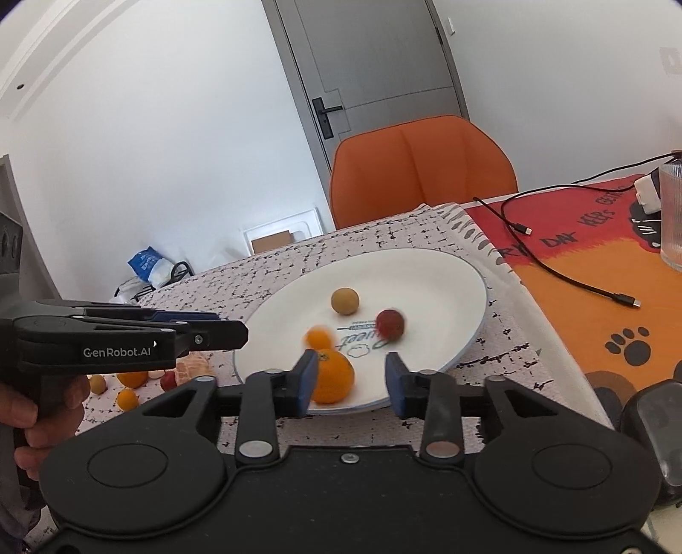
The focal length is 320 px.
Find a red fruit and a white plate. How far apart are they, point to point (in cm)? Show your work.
Red fruit: pixel (389, 322), depth ≈ 24.6 cm
White plate: pixel (439, 293), depth ≈ 26.9 cm
Gap in the image plane ≈ 5.1 cm
Depth gap = 26.9 − 24.6 = 2.3 cm
Straight-line distance = √(gap in the image plane² + depth gap²) = √(5.1² + 2.3²) = 5.6 cm
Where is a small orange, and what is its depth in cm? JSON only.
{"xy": [133, 379], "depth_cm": 28.8}
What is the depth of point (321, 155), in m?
1.622
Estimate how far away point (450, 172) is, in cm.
76.3
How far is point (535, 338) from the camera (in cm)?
19.9
